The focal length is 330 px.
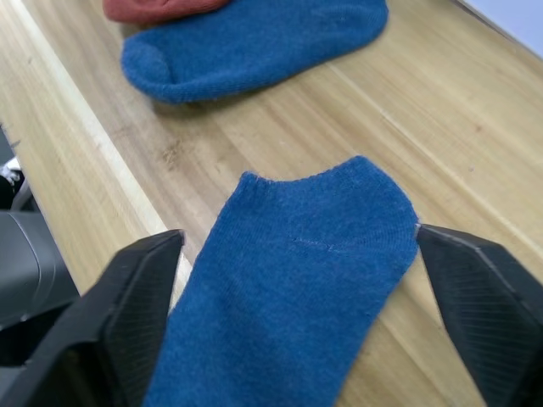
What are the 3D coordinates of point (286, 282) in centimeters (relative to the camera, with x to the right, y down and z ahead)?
(0.6, 3.5, 14.1)

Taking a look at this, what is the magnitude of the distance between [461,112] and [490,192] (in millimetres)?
54

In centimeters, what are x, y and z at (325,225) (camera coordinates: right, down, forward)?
(2.5, 1.3, 15.8)

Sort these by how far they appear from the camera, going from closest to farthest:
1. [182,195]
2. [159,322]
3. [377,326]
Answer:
1. [159,322]
2. [377,326]
3. [182,195]

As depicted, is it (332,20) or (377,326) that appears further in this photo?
(332,20)

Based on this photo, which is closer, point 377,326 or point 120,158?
point 377,326

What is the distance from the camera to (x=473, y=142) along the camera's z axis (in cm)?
18.8

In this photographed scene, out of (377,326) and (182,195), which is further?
(182,195)

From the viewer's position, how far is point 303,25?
22.3 cm

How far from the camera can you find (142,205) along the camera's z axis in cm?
17.9

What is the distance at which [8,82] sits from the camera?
8.77 inches

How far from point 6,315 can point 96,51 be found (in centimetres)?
23.3

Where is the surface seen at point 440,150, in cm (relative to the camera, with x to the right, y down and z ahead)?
(9.5, -2.8, 18.6)

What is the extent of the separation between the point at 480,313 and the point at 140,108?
0.663ft

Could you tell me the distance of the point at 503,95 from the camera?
20.1cm

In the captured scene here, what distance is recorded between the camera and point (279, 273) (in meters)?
0.14

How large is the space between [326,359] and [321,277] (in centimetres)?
3.2

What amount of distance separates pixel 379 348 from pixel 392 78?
16.1 centimetres

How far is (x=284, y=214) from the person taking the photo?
6.42 inches

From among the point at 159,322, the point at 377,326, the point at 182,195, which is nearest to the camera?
the point at 159,322

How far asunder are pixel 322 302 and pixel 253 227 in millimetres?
48

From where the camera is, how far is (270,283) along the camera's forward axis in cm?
14.1

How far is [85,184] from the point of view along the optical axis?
18.8cm
